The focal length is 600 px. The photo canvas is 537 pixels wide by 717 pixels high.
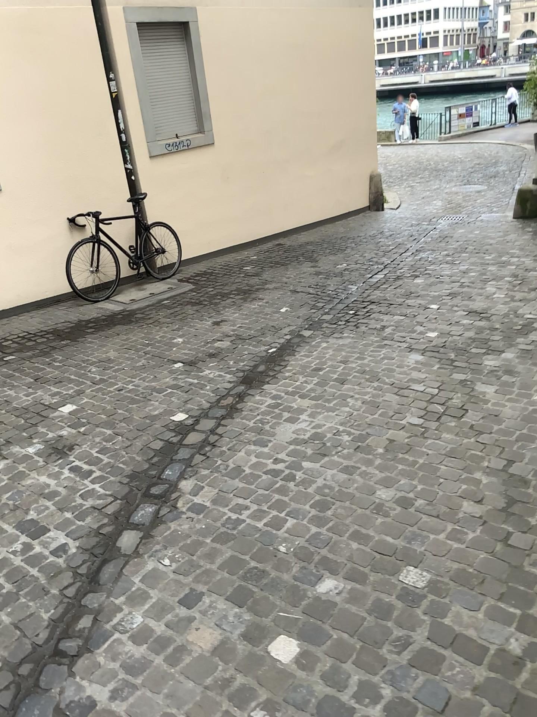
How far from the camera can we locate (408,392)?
145 inches

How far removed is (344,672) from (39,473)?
77.4 inches

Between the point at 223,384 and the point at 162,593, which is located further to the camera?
the point at 223,384

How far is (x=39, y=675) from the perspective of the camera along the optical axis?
1947 millimetres

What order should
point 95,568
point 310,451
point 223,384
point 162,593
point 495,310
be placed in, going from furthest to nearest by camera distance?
1. point 495,310
2. point 223,384
3. point 310,451
4. point 95,568
5. point 162,593

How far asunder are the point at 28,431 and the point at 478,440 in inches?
101

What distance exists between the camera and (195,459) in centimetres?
316

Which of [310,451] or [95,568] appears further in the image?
[310,451]

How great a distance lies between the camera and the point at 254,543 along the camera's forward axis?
2455 mm

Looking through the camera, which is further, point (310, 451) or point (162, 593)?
point (310, 451)

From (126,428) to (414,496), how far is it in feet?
5.77

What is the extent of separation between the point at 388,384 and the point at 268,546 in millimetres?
1697

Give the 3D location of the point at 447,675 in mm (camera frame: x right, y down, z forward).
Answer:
(538, 966, 1777)

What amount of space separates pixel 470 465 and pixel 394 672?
127 cm

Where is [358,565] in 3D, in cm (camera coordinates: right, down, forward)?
(34, 82, 226)

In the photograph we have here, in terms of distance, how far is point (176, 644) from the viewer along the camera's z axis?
2004mm

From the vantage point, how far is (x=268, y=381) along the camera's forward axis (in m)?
4.07

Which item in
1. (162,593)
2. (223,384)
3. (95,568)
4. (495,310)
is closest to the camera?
(162,593)

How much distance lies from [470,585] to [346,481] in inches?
31.9

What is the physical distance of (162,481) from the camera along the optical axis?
298 cm

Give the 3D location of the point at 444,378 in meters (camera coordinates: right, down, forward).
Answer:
(1.14, 0.18, 3.82)

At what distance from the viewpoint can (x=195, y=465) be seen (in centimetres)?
310

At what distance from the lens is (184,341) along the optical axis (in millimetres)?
4965
